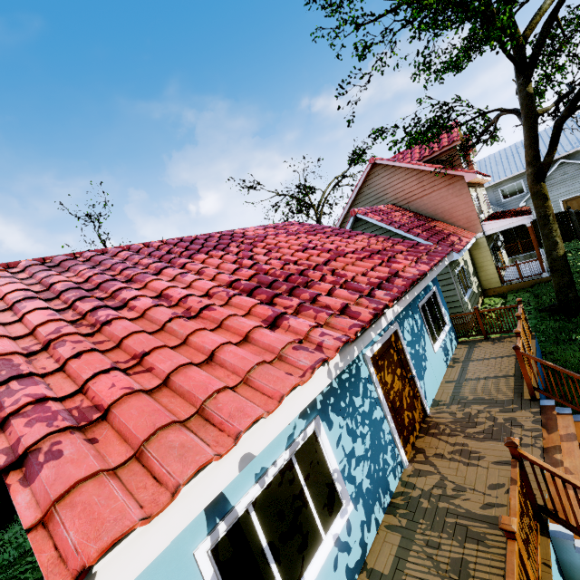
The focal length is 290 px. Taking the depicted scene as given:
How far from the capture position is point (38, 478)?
6.26ft

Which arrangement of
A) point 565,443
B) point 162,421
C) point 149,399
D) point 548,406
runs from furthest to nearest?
point 548,406 > point 565,443 > point 149,399 > point 162,421

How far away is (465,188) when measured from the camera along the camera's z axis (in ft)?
49.5

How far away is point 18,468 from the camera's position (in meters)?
2.03

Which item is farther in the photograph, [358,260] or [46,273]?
[358,260]

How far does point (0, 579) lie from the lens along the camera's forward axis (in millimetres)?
7445

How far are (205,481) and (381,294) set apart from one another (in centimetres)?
408

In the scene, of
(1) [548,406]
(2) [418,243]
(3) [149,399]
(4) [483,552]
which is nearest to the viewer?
(3) [149,399]

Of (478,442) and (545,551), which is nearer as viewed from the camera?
(545,551)

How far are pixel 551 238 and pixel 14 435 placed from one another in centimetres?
1395

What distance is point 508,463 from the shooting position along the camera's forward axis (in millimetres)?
4625

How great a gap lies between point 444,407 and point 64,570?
7.00 m

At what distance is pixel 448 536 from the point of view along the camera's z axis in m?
3.91

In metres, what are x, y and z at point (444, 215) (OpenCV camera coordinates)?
(8.51, -4.12, 15.98)

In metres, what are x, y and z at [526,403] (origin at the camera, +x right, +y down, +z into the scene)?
(4.69, 2.26, 5.76)

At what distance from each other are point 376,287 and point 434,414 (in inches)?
130

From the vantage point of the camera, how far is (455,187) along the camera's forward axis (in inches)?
603

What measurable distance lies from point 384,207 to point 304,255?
1067 centimetres

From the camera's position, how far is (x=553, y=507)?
11.4 ft

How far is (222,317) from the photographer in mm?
4023

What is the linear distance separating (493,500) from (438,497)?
74 cm

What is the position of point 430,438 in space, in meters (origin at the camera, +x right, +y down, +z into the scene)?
(2.82, 2.96, 5.80)

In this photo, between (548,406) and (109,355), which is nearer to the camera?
(109,355)
